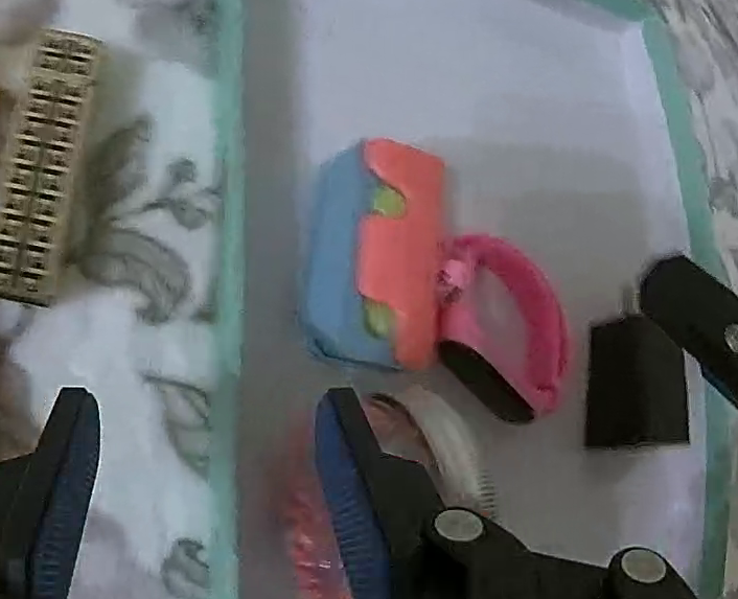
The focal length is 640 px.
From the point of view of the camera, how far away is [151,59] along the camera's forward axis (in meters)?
0.189

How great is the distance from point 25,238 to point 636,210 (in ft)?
0.871

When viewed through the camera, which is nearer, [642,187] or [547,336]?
[547,336]

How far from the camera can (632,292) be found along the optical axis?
28.1 cm

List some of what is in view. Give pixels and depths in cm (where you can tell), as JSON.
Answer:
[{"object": "pink watch band", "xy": [509, 318]}, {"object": "clear round container", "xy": [310, 549]}, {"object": "coral-and-blue toy car", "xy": [378, 255], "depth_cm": 19.1}, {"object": "teal-rimmed white box", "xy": [229, 151], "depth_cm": 17.2}, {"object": "beige comb-like block", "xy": [44, 166], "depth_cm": 15.3}, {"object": "black plug adapter", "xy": [635, 387], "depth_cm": 23.0}]

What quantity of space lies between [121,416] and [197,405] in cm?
2.2

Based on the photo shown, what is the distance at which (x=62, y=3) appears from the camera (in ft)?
0.579

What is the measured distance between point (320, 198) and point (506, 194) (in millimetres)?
88

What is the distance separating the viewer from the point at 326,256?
0.190m

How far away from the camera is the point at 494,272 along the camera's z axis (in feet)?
0.769

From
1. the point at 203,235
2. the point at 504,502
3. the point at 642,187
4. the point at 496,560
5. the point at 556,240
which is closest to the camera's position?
the point at 496,560

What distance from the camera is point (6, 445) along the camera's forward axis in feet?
0.490

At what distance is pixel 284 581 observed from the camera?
180 mm

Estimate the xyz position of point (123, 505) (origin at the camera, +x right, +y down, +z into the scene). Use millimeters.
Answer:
(-65, 59, 163)

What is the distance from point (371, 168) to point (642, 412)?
0.453 feet

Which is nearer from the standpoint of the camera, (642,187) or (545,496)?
(545,496)

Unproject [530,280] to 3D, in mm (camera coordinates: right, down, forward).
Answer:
(59, -6, 230)

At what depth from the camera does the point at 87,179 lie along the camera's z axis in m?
0.173
